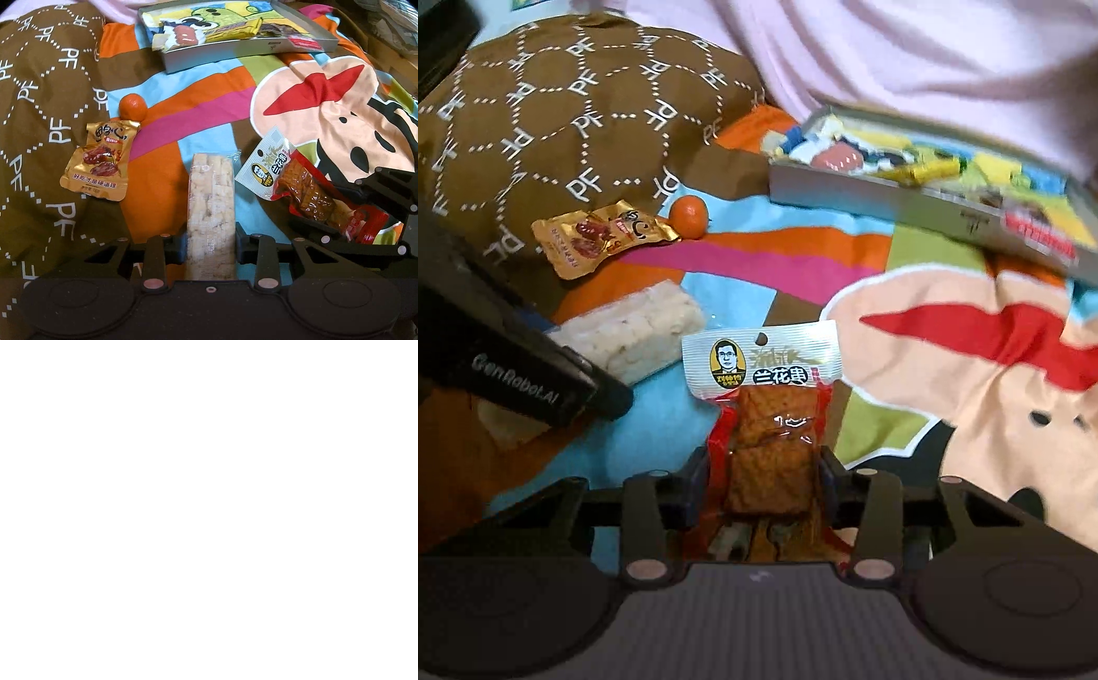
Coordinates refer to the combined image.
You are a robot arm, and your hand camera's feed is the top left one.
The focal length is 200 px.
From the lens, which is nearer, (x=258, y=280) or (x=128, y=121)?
(x=258, y=280)

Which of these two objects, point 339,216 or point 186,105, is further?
point 186,105

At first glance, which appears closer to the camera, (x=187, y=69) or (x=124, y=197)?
(x=124, y=197)

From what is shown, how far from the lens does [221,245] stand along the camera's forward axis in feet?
0.40

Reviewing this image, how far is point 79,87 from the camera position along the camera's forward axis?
6.56 inches

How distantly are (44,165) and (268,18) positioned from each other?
49.7 cm

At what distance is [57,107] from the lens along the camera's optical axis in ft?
0.49

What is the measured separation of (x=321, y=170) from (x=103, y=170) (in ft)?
0.78

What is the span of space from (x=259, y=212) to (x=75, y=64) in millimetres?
271

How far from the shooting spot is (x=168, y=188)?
0.18 metres

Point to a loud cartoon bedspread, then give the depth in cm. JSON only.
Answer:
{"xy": [209, 99], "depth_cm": 21.6}

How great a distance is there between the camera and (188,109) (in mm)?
210

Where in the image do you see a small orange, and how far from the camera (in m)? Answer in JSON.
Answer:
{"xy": [133, 107], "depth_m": 0.196}

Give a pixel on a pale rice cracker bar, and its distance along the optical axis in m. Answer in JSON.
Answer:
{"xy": [210, 209], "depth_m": 0.133}

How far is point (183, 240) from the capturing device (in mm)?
116

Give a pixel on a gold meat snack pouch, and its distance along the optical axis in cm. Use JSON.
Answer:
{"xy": [98, 162], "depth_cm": 15.9}

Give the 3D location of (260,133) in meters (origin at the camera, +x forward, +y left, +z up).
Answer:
(0.222, -0.058, 0.057)

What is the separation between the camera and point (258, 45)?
228 mm

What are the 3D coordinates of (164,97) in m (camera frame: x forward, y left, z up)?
(0.228, 0.059, 0.105)

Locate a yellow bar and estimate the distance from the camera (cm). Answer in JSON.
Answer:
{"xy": [235, 29], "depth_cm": 20.8}

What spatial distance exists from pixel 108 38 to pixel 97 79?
121 mm

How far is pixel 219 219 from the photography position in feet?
0.43
